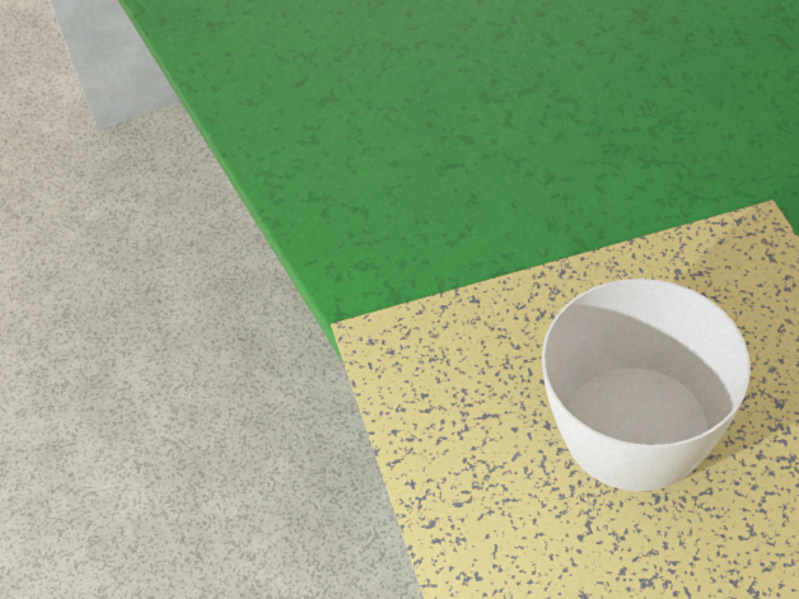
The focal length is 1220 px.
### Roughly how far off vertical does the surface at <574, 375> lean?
14°

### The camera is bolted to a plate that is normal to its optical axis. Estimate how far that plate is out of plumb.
51°

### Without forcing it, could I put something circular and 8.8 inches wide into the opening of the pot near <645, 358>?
No

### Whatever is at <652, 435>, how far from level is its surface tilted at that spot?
0°

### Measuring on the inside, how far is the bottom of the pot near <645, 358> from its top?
3.3 inches

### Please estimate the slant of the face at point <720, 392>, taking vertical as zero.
13°

